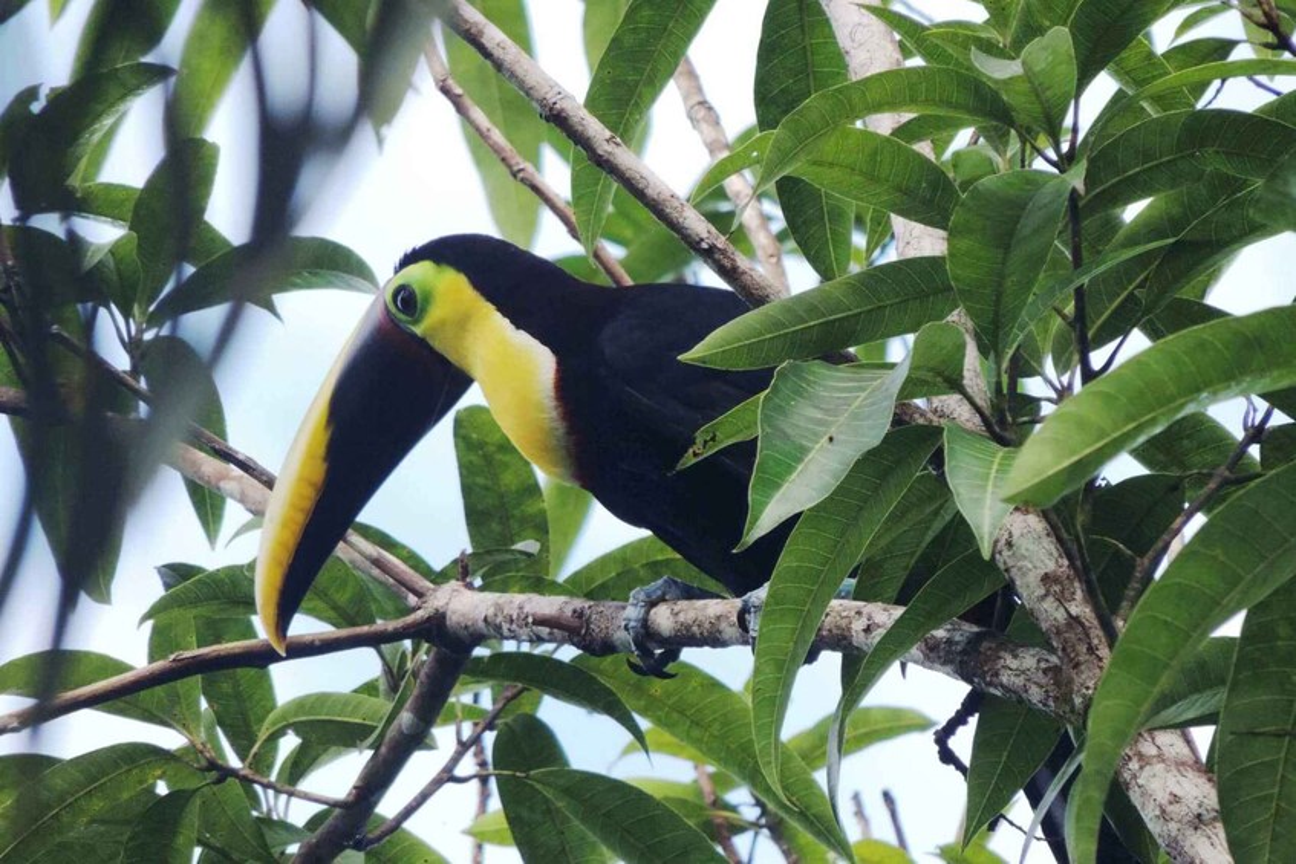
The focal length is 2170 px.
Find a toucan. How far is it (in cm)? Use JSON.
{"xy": [550, 412], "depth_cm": 95.0}
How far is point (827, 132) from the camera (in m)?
0.640
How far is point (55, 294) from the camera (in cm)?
48.5
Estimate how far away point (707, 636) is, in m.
0.768
